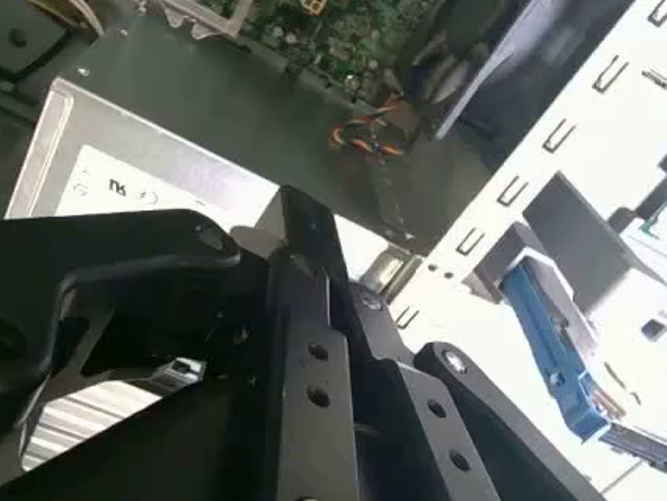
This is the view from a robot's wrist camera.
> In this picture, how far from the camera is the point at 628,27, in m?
The depth is 0.183m.
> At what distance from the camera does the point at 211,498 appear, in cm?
It's about 6.8cm away.
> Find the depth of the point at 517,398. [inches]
Around 19.8in.
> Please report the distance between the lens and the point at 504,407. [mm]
Estimated at 108mm.
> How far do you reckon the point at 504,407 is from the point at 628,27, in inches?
roughly 5.1in
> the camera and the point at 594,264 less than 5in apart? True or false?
false
